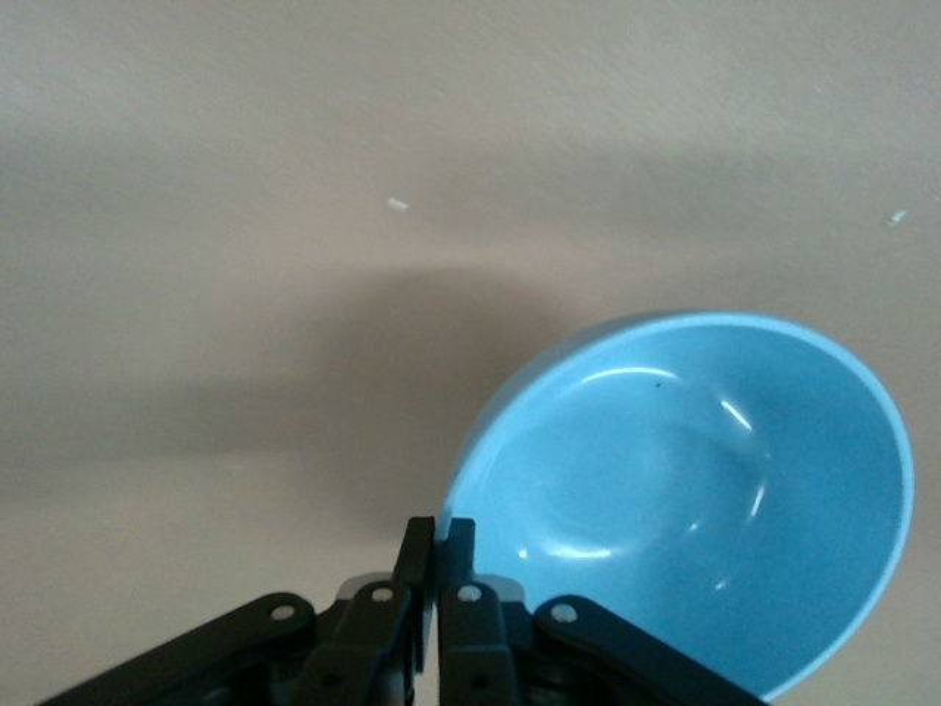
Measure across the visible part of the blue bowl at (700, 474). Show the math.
Real size ≈ 12.8 cm
Opposite edges: (491, 400), (899, 556)
Size in the image = sqrt((899 - 491)^2 + (556 - 400)^2) = 437 px
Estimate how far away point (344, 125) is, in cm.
20.2
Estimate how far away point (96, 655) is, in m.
0.26
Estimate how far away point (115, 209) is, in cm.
19.9
